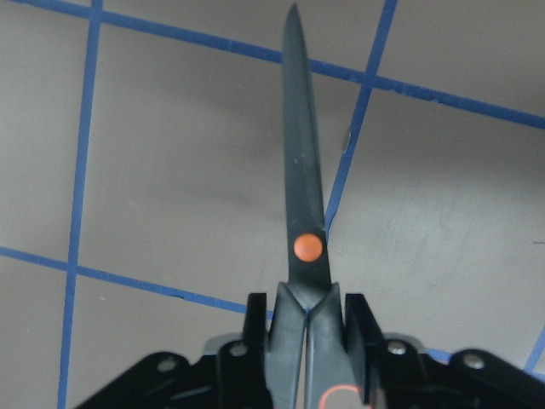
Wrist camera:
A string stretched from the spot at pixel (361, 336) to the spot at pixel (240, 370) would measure 4.3cm.
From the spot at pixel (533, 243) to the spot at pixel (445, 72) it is 17.9cm.
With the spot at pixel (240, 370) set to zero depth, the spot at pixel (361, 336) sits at 2.1cm.
